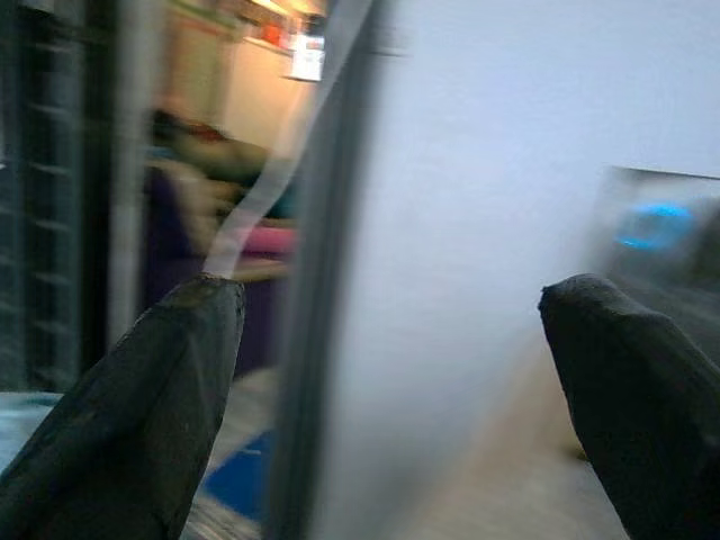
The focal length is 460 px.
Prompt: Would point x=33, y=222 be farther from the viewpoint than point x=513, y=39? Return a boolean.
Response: true

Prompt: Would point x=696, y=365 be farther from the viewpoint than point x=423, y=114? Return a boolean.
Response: false

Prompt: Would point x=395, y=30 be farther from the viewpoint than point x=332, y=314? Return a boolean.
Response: false

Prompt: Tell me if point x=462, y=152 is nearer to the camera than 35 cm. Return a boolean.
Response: false

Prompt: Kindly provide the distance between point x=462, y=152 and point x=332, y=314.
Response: 31.8 cm

